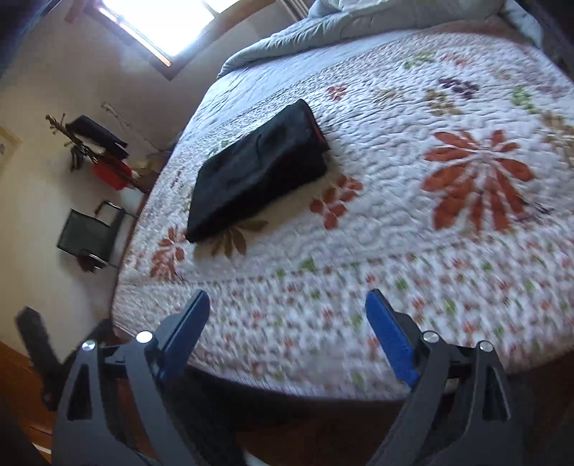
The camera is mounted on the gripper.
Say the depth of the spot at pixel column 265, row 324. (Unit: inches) 10.3 inches.
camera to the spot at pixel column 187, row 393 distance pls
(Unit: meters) 0.280 meters.
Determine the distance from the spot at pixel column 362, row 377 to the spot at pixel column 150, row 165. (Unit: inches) 108.0 inches.
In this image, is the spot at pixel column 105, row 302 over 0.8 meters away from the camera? Yes.
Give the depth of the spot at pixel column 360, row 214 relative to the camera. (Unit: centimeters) 25.7 centimeters.
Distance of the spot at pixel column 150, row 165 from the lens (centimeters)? 211.8 centimeters.
